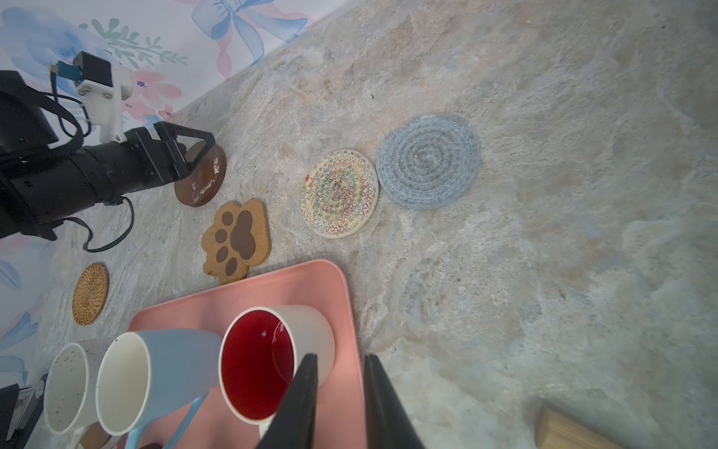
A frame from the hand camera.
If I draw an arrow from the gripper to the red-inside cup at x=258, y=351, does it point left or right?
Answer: Left
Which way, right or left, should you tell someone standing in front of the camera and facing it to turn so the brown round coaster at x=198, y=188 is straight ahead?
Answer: Right
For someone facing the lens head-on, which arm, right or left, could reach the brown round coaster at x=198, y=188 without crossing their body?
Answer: Right
